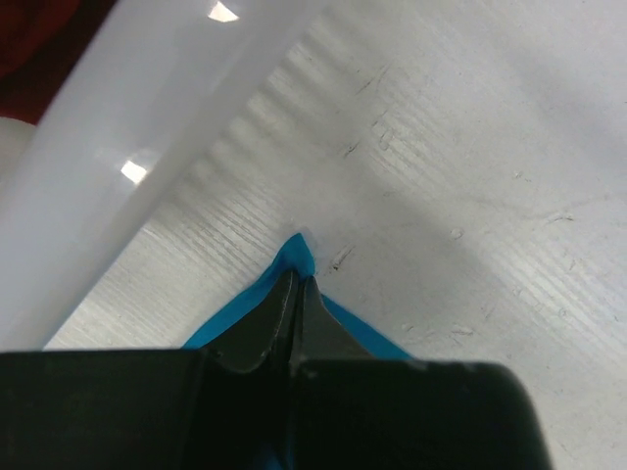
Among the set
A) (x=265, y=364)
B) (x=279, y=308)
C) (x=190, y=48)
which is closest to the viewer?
(x=265, y=364)

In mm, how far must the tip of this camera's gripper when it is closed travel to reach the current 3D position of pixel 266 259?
16

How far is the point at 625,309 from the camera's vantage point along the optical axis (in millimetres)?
151

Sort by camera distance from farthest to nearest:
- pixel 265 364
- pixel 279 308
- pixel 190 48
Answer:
pixel 190 48, pixel 279 308, pixel 265 364

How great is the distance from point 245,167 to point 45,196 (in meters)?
0.08

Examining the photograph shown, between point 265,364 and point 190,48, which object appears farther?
point 190,48

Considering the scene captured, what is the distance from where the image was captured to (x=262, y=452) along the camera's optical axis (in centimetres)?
6.7

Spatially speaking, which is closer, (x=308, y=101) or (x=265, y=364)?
(x=265, y=364)

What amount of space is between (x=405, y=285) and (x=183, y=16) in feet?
0.41

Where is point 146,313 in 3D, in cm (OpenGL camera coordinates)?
(-7.1, -3.2, -16.5)

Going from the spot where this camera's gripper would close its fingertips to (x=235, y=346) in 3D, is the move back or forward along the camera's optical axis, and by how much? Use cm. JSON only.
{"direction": "back", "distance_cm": 7.0}

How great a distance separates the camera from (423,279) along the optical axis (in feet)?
0.50

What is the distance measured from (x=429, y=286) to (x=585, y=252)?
59mm

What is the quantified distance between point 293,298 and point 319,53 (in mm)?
82

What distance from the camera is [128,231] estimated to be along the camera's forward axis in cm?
15.3

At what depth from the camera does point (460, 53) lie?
12.7cm

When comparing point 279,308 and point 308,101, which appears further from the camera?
point 308,101

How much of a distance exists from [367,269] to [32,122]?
0.13m

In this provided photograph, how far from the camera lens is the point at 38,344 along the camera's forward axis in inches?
6.83

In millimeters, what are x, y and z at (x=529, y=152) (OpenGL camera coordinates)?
(77, 31, -135)

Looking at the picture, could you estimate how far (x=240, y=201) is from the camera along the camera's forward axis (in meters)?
0.15

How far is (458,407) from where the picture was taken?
3.1 cm

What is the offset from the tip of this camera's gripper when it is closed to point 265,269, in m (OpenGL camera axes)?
(-0.013, 0.005, -0.006)

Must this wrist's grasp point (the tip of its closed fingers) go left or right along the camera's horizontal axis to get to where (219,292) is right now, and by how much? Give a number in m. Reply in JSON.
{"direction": "left", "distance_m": 0.033}

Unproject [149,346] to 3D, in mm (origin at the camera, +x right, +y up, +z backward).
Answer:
(-72, -47, -170)

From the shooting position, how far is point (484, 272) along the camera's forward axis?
0.492 feet

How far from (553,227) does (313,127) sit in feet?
0.32
